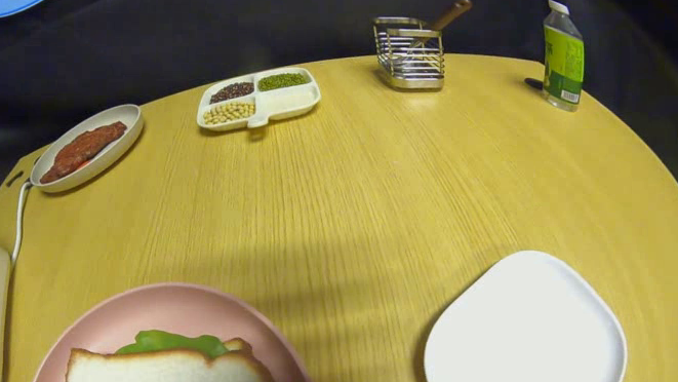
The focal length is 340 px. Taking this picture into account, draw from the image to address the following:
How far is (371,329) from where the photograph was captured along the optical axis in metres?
0.190

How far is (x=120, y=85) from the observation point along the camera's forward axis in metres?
0.506

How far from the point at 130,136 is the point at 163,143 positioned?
0.169 ft

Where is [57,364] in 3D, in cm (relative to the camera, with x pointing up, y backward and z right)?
(-11.9, -12.8, -17.4)

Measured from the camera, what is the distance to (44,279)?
225mm

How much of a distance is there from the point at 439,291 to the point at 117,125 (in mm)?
489

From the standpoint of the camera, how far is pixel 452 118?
359 mm

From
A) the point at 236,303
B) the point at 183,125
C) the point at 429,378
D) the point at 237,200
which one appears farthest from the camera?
the point at 183,125

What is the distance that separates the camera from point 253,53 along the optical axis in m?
0.543

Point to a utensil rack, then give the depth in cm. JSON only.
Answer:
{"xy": [411, 53], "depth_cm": 39.6}

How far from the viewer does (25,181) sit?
15.75 inches

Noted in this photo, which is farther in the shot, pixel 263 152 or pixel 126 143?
pixel 126 143

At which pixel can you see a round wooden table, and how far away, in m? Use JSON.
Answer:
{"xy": [361, 190], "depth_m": 0.284}

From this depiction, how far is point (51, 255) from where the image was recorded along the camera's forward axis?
0.252m

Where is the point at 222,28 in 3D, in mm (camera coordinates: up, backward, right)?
(332, -493, -168)

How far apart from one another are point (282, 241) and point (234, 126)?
0.653ft

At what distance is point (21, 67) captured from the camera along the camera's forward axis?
388 millimetres

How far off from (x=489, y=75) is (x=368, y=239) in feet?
1.317

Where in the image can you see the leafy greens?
[176, 343]

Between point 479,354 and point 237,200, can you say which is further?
point 237,200
